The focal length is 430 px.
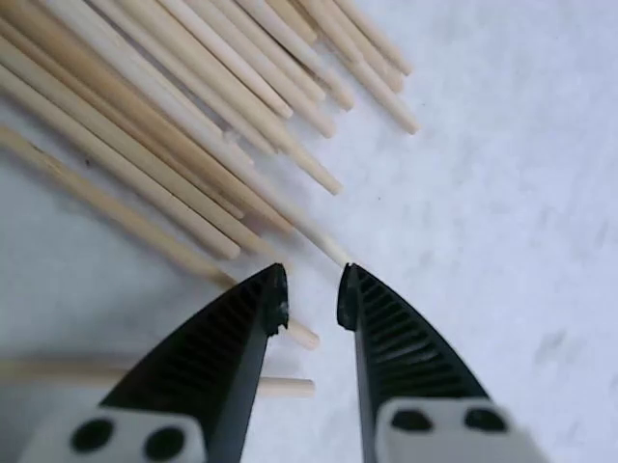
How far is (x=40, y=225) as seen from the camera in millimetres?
127

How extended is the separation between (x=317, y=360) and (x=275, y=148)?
0.255 feet

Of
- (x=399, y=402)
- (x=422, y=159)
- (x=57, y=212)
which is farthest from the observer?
(x=422, y=159)

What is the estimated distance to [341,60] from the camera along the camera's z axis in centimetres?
15.4

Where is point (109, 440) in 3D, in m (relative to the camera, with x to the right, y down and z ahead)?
(-0.034, 0.033, 0.070)

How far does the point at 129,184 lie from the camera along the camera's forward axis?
0.131 m

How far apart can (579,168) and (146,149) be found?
7.23 inches

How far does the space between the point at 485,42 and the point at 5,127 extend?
0.171 metres

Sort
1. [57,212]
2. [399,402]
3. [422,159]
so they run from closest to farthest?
1. [399,402]
2. [57,212]
3. [422,159]

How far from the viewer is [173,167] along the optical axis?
13.4 centimetres

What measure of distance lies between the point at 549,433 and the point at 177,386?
0.182 metres

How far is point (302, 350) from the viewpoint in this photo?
158 millimetres

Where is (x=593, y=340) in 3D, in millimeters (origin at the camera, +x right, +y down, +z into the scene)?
(129, 51, 205)

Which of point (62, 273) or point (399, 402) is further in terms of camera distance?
point (62, 273)

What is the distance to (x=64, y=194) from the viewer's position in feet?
0.423

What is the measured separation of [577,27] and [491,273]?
118mm

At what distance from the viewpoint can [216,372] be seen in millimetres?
91

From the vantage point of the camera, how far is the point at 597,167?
203 millimetres

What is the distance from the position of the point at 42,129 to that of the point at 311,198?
8.5cm

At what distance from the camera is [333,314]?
0.529 ft

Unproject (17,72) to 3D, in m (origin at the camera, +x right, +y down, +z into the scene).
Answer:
(-0.080, -0.042, 0.115)

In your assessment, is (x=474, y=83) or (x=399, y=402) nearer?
(x=399, y=402)

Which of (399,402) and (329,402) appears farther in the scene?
(329,402)
